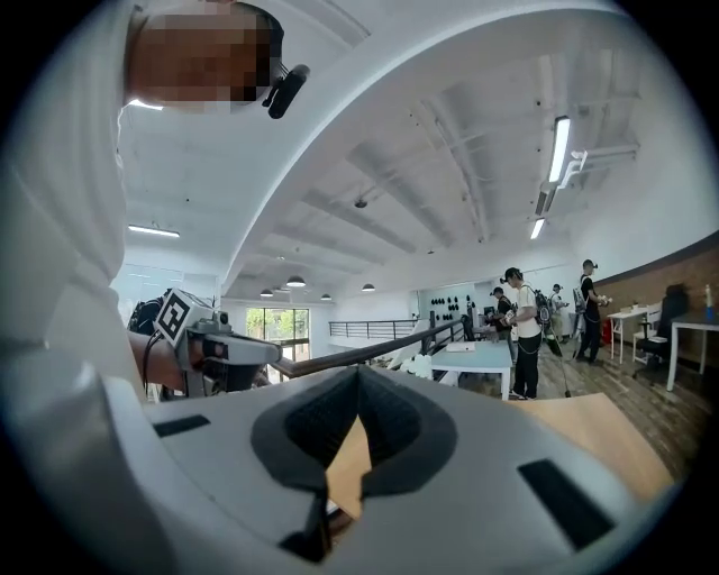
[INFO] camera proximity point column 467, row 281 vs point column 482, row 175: point column 482, row 175
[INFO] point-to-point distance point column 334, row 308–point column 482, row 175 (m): 7.6
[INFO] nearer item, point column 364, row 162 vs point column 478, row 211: point column 364, row 162
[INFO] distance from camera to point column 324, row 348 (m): 7.4
